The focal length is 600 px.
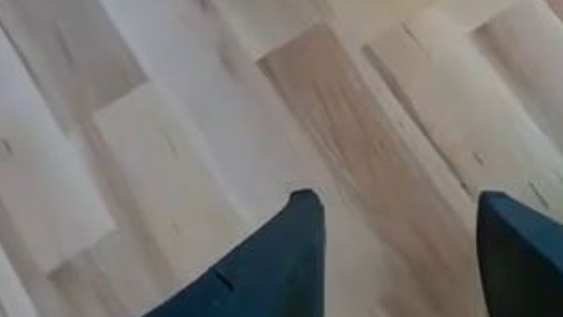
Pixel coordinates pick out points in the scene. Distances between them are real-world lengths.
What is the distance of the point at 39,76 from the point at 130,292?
4.17 inches

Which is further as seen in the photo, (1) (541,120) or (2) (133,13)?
(2) (133,13)

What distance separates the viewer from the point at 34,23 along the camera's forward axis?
28.8 cm

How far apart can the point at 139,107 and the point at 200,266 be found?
76mm

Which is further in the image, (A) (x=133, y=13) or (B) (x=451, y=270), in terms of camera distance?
(A) (x=133, y=13)

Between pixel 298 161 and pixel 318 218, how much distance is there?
0.567 feet

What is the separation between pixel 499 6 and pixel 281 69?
0.360ft

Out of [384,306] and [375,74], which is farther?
[375,74]

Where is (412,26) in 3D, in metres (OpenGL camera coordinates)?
(0.063, 0.063, -0.277)

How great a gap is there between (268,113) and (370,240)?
0.07 meters

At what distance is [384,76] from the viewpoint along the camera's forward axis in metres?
0.27

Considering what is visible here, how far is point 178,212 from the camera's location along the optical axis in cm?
26.6

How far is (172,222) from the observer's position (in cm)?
26.5

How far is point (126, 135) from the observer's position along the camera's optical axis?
0.900 feet

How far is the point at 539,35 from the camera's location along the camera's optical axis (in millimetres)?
272

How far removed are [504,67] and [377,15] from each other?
0.214ft

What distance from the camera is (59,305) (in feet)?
0.86

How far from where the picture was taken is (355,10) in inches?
11.05

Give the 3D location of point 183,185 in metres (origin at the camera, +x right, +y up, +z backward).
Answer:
(-0.041, -0.011, -0.268)

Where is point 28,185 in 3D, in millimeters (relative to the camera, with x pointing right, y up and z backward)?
(-107, -11, -272)

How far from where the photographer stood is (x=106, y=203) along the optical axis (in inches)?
10.58
